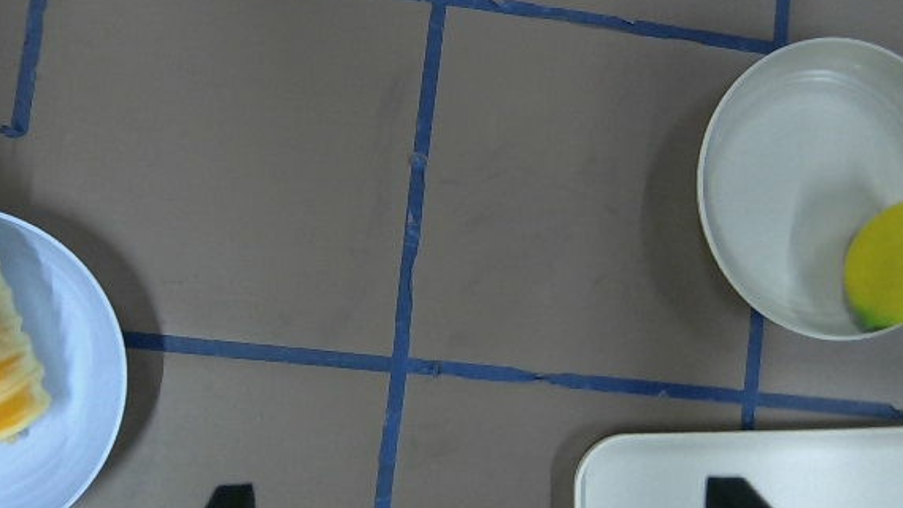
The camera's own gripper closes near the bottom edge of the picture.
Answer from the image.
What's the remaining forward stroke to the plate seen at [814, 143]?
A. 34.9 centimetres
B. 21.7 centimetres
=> A
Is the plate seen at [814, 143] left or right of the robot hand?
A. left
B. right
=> B
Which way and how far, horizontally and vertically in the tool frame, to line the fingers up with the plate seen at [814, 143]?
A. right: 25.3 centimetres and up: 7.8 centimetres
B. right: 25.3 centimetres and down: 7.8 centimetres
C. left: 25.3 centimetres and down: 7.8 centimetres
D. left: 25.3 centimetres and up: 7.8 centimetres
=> A
